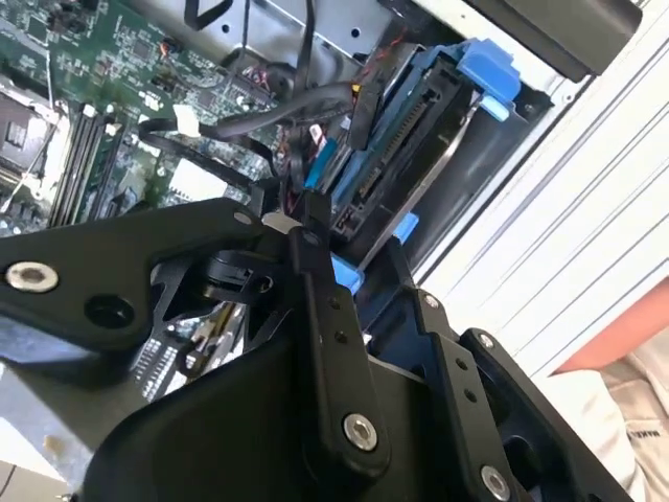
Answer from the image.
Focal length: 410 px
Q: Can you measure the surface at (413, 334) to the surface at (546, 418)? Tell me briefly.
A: approx 36 mm
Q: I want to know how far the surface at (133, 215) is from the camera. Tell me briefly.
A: 86 mm, roughly.
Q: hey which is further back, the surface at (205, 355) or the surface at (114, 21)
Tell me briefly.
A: The surface at (205, 355).
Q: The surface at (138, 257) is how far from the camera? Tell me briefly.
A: About 77 mm.
